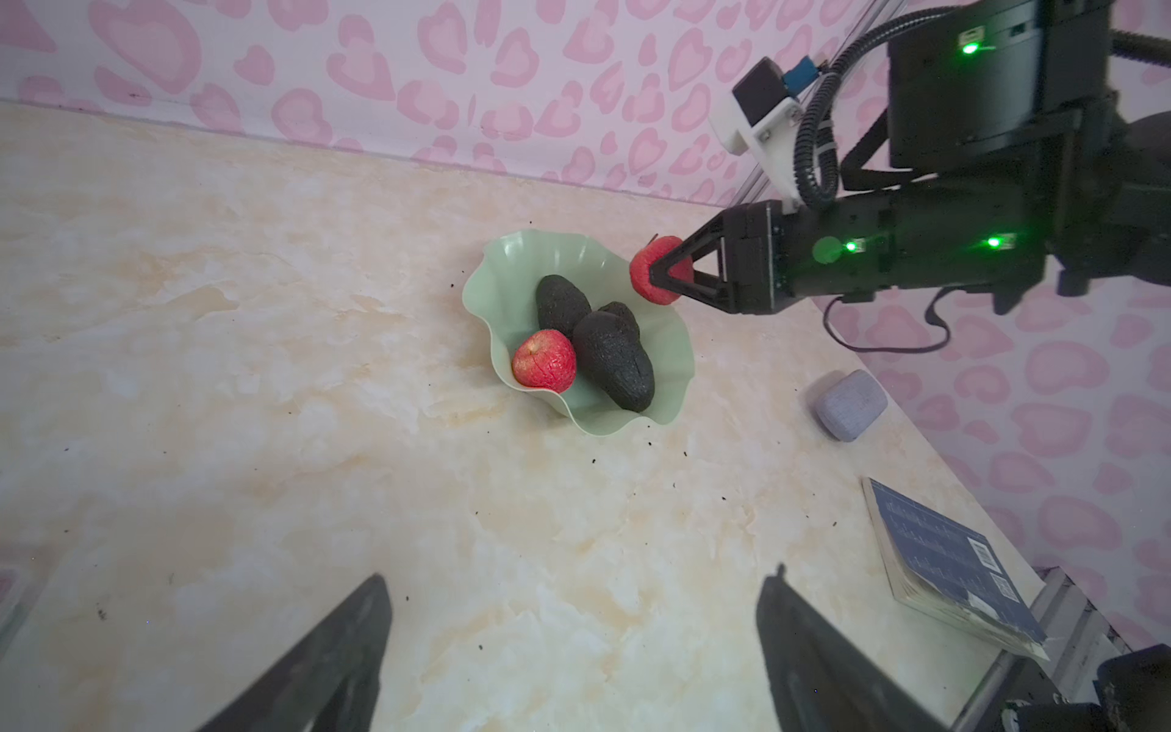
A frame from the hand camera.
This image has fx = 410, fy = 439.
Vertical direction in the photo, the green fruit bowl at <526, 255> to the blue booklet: down.
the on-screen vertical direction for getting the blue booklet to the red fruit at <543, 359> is up
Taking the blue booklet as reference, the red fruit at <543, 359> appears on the left side in the photo.
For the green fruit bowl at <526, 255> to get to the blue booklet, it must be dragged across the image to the right.
